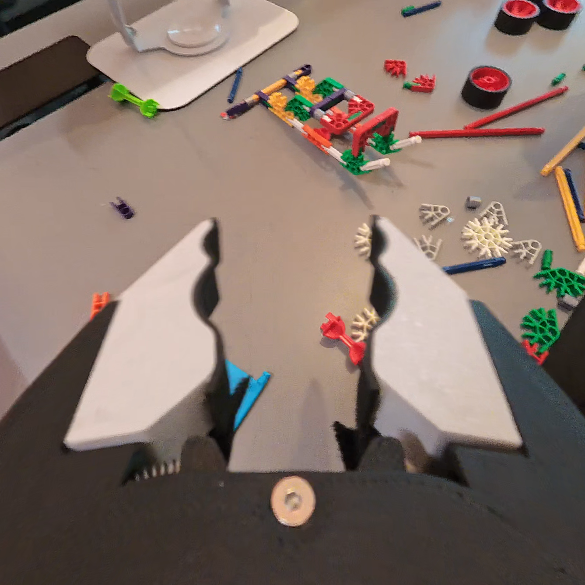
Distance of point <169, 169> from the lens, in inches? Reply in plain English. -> Roughly 13.0 in.
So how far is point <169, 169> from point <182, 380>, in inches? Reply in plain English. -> My estimate is 12.1 in.
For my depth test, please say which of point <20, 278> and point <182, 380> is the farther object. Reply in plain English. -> The more distant is point <20, 278>.
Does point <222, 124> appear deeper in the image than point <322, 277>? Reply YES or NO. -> YES
